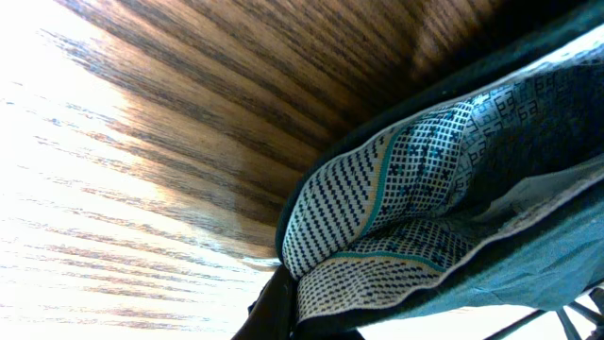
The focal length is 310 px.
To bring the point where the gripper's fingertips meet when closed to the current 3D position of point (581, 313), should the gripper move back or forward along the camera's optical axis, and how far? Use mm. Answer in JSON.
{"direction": "forward", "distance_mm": 282}

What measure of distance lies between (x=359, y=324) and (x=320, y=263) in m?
0.022

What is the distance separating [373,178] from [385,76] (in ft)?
0.085

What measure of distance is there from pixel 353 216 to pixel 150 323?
8.7 centimetres

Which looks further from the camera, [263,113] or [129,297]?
[129,297]

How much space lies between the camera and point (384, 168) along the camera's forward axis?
0.081 metres

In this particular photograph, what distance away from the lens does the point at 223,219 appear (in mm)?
87

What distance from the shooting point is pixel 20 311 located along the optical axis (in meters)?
0.085

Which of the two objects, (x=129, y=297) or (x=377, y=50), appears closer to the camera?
(x=377, y=50)

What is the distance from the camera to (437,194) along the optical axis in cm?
9.2

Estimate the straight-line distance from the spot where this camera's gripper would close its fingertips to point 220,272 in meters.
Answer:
0.029

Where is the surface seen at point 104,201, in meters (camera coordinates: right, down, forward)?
(-0.046, 0.007, 0.070)

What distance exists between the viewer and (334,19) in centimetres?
6.0

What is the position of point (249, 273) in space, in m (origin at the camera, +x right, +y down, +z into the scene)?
(-0.019, 0.037, 0.111)

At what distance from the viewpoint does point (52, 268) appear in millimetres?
79

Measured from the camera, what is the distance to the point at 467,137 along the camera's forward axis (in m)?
0.085

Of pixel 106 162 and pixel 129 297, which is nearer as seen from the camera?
pixel 106 162

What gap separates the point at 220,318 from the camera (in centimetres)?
12.8

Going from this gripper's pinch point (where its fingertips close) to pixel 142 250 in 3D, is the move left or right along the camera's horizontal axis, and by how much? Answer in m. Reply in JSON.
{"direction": "left", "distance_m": 0.044}

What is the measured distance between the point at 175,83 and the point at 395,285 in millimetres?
67

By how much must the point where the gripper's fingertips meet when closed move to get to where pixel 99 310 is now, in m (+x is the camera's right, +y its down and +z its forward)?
(-0.064, 0.011, 0.002)

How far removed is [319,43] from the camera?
2.45 inches

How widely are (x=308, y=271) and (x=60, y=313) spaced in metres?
0.076

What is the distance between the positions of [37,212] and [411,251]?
9.0cm

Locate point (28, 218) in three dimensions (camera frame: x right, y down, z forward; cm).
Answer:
(-6.0, 1.1, 6.7)
